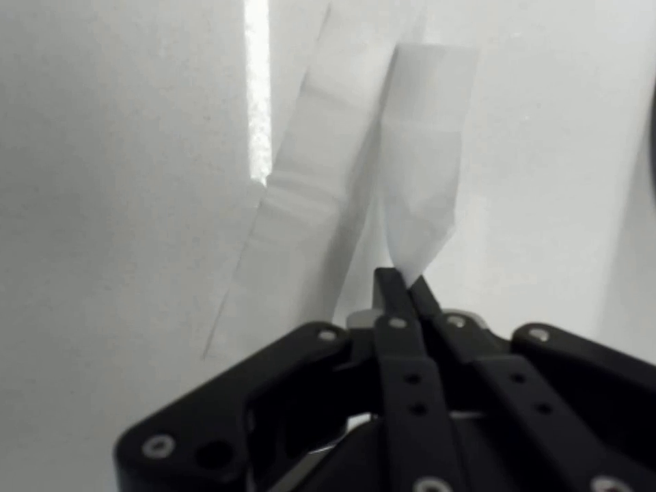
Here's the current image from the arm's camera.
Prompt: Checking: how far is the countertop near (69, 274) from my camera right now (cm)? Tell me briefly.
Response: Approximately 14.6 cm.

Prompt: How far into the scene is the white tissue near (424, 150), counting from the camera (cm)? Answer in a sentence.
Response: That's 16.2 cm.

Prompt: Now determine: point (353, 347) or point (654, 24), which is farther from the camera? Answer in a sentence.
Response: Point (654, 24) is further away.

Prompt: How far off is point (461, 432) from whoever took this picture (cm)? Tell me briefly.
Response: About 9.1 cm.

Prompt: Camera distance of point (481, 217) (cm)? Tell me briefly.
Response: About 21.0 cm.

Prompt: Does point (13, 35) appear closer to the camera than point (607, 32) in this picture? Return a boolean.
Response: true

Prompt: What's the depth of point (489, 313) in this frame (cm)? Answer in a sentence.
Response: That's 23.1 cm.

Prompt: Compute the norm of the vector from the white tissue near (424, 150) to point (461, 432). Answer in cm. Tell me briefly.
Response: Best guess: 9.6 cm.

